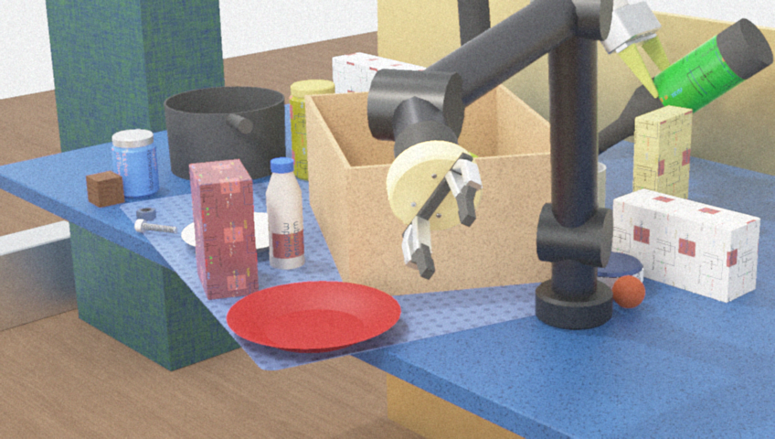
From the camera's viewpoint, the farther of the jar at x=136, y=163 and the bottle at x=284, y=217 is the jar.
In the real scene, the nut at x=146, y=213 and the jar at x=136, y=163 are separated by 12cm, point to point.
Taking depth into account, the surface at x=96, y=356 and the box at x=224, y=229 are 191cm apart.
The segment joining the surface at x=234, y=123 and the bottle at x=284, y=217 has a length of 31cm.
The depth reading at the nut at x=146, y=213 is 196cm.
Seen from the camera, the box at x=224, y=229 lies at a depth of 164cm.
